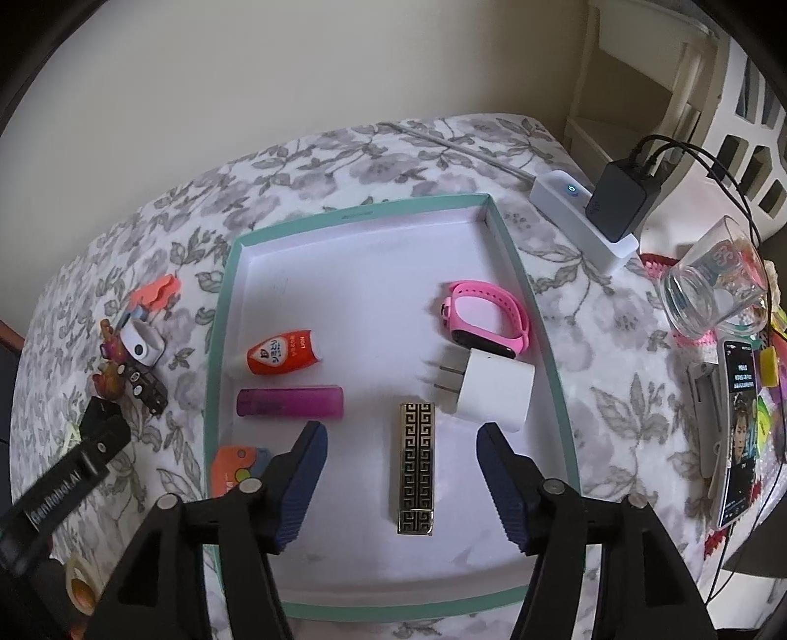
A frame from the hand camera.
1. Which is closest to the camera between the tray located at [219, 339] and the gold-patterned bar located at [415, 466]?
The gold-patterned bar is closer to the camera.
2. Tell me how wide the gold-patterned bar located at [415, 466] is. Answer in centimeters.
I'd estimate 2.0 cm.
